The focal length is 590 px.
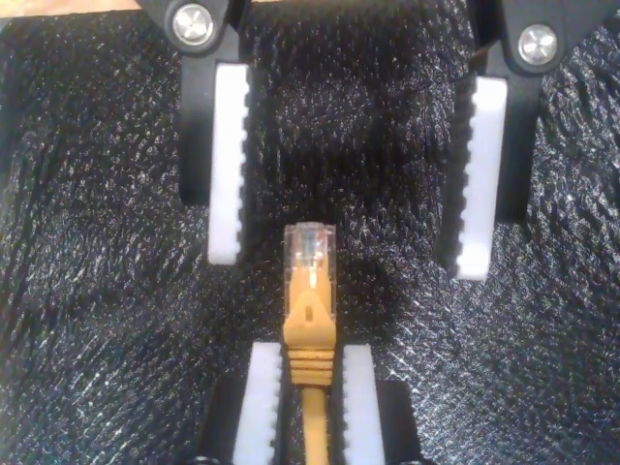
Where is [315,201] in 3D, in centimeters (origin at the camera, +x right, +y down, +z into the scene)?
(-0.1, -1.9, 40.2)

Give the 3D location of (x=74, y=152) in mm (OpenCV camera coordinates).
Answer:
(-171, -55, 417)

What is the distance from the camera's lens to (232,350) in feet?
1.30

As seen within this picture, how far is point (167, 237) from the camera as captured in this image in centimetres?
40.8

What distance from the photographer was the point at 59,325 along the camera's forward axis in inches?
16.04

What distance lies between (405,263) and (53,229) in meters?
0.24

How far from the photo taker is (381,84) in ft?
1.33

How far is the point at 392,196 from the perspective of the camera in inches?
15.70

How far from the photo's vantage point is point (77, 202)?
41.4 centimetres

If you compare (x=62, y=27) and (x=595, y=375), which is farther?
(x=62, y=27)

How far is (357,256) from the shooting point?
397 millimetres

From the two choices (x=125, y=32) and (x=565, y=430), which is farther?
(x=125, y=32)

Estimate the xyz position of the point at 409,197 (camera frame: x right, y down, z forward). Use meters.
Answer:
(0.062, -0.022, 0.398)

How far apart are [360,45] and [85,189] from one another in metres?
0.22

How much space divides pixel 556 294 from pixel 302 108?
0.21m

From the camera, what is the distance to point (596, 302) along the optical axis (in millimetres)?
385

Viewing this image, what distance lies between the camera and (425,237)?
0.40 metres

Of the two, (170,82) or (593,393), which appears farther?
(170,82)

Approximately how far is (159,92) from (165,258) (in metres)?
0.12

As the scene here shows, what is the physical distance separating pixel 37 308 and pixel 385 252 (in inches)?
9.52

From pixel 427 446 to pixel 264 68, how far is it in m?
0.28
